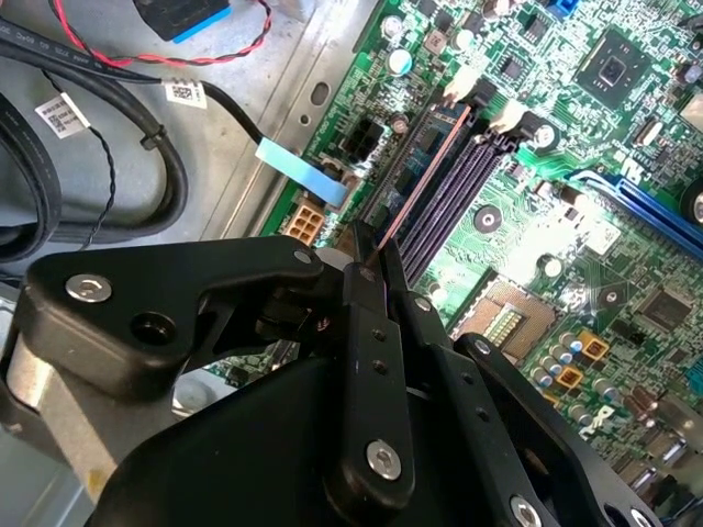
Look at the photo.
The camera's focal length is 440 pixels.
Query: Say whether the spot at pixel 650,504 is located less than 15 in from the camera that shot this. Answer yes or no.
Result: Yes.
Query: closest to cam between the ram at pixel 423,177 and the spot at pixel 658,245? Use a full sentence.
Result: Of the ram at pixel 423,177 and the spot at pixel 658,245, the one in front from the camera's view is the ram at pixel 423,177.
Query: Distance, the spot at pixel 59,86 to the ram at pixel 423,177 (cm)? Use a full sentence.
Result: The distance of the spot at pixel 59,86 from the ram at pixel 423,177 is about 13.9 cm.
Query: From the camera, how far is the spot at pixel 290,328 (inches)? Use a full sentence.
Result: Seen from the camera, the spot at pixel 290,328 lies at a depth of 4.3 in.
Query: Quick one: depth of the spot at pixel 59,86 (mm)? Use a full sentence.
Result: The distance between the lens and the spot at pixel 59,86 is 158 mm.
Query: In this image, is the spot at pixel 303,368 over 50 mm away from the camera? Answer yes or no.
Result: Yes.
